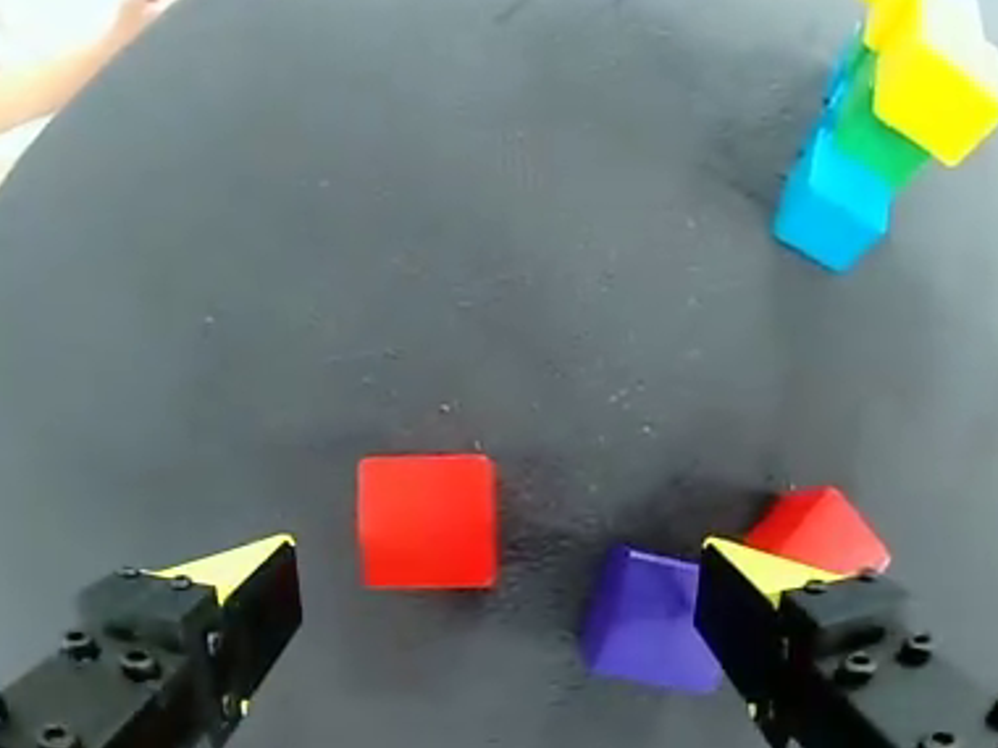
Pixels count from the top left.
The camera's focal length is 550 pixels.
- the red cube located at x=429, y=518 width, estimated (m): 0.03
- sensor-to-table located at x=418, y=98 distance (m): 0.19
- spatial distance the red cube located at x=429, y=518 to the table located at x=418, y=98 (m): 0.15
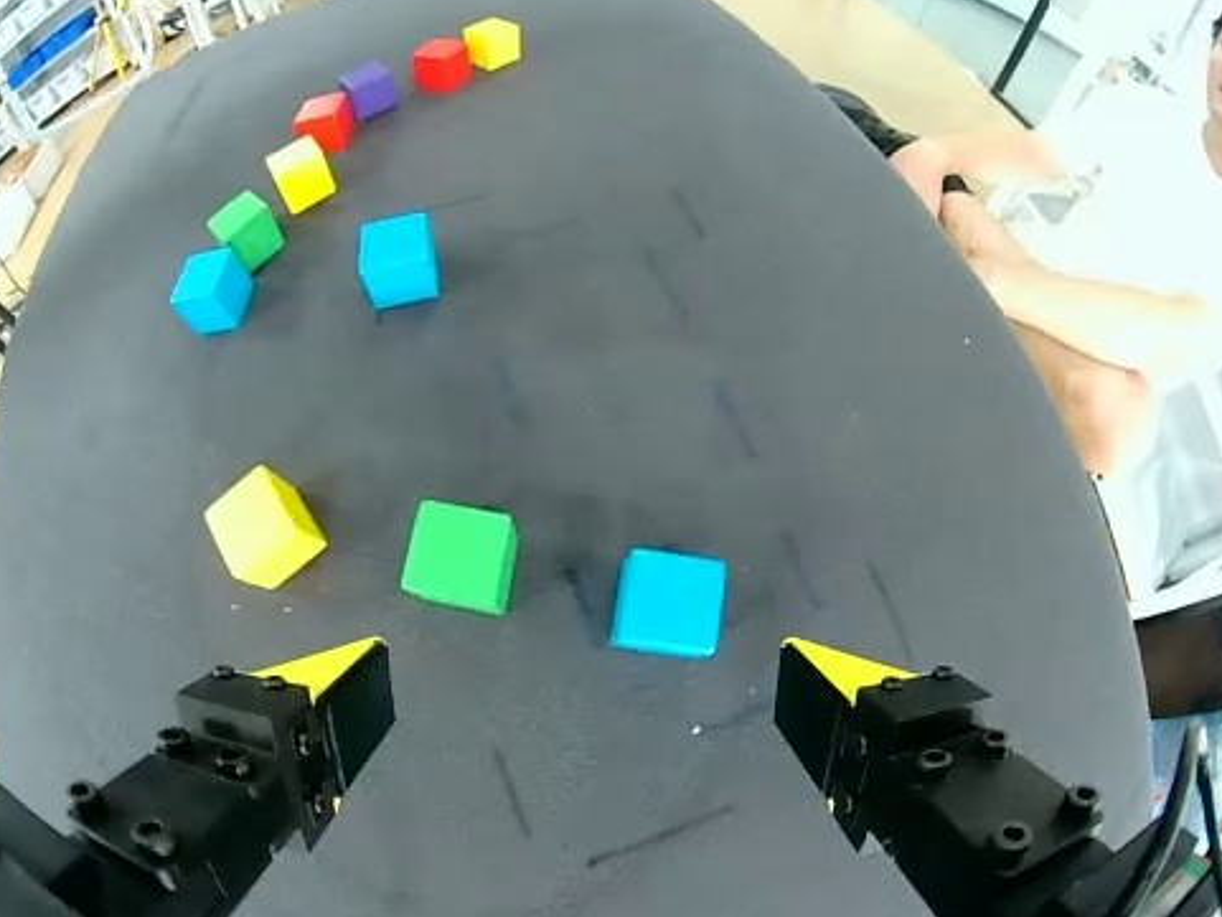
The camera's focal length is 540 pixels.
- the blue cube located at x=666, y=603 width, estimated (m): 0.03
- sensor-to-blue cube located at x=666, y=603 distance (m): 0.16
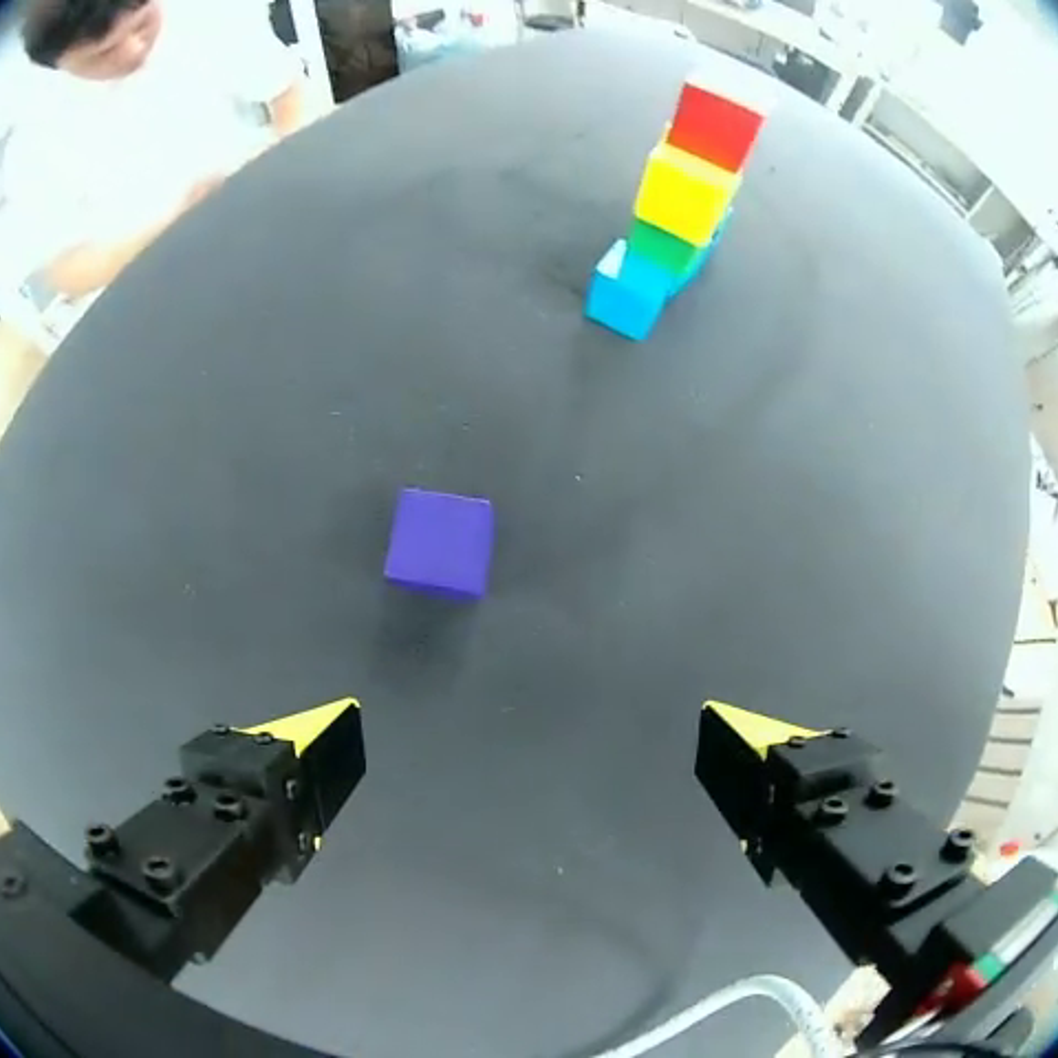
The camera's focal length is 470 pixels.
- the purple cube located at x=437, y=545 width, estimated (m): 0.03
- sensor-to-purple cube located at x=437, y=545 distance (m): 0.14
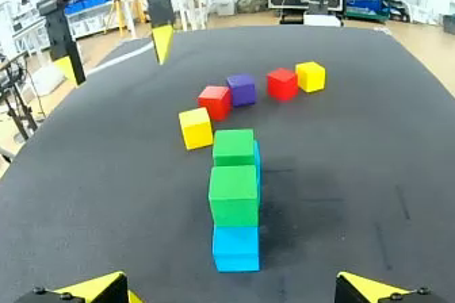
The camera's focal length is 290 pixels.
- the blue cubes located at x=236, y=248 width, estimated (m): 0.03
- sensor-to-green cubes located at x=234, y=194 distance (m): 0.18
